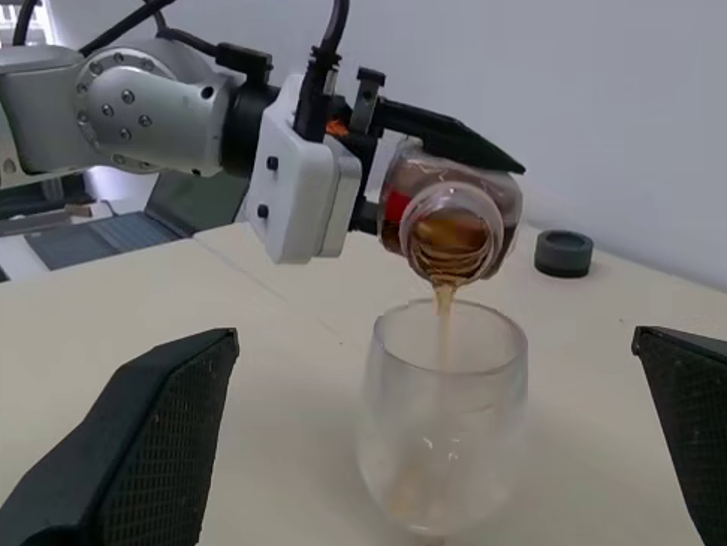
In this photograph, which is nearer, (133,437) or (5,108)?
(133,437)

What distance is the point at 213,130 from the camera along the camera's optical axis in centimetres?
26.3

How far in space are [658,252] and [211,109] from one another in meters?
0.580

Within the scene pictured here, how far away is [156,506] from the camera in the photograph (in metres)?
0.068

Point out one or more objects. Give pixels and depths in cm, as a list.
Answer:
- drink (443, 301): 24.7 cm

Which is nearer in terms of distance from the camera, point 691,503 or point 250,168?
point 691,503

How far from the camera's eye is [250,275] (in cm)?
64.2

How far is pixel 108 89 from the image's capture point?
0.254m

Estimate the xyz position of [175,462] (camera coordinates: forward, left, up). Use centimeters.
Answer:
(7.3, 2.4, -2.4)

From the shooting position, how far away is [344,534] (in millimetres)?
332

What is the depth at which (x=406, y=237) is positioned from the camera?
228mm

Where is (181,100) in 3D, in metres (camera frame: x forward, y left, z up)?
(0.257, 0.078, 0.074)

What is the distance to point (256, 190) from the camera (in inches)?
9.32

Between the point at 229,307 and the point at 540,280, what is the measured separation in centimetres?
32.9

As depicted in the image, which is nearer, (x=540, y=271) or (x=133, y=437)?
(x=133, y=437)

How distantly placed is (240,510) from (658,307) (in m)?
0.452

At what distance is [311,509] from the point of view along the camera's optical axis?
34.9 cm

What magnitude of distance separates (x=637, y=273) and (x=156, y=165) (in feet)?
1.821
